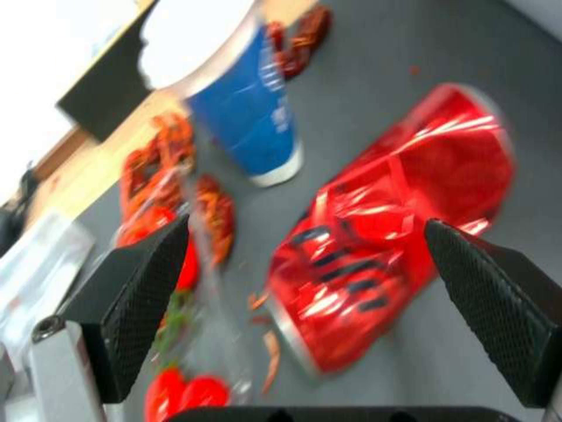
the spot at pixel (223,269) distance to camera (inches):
10.1
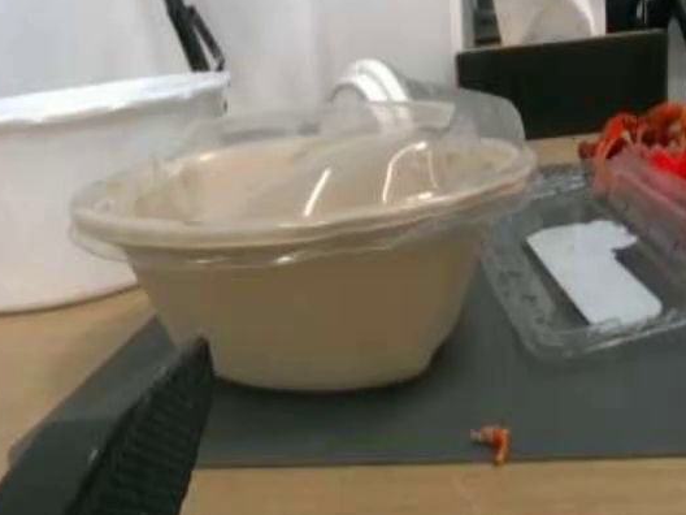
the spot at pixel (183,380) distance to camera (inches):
4.4
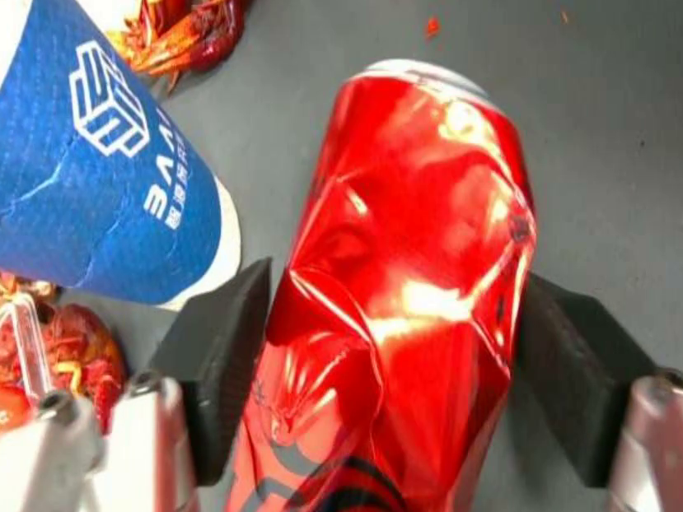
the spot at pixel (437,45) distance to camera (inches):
6.8
